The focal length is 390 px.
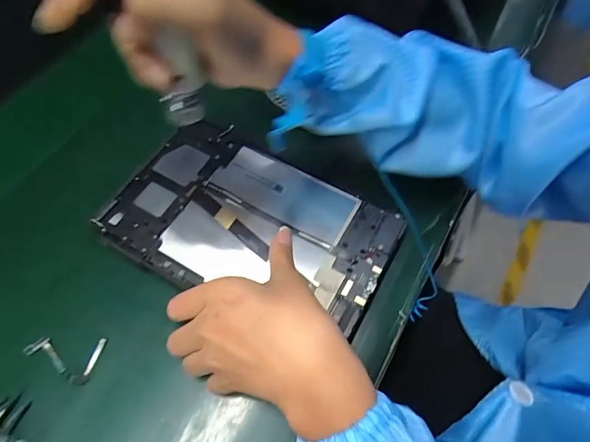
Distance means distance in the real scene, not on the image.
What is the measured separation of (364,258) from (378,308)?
5.1 centimetres

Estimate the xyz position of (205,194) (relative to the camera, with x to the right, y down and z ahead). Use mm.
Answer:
(-83, -24, 363)

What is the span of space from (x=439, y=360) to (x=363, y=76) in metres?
0.34

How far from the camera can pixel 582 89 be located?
11.17 inches

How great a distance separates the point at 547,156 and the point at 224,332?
0.871ft

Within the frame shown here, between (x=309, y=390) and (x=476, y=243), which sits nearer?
(x=309, y=390)

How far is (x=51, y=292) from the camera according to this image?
18.63 inches

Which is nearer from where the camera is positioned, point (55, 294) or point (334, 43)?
point (334, 43)

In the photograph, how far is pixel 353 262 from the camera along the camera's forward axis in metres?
0.33

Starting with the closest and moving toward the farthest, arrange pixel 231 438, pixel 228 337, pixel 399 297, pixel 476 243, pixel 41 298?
pixel 228 337
pixel 231 438
pixel 399 297
pixel 41 298
pixel 476 243

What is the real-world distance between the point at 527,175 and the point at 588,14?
89.3cm

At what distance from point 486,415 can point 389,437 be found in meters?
0.17

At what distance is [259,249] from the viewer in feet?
1.12

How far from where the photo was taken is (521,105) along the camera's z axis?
30.3 cm

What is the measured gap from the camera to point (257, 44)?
242 mm

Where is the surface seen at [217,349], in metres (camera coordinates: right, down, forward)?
(-0.051, 0.084, 0.256)

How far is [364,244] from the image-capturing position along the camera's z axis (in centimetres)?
33.9

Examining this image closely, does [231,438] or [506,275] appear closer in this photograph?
[231,438]

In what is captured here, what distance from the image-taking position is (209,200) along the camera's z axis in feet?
1.18

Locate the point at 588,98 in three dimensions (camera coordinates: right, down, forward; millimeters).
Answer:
(206, -86, 275)

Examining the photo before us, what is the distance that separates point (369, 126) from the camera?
300 mm

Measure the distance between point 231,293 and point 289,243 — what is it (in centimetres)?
8.4

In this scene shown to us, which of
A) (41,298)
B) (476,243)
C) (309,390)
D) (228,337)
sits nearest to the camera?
(309,390)
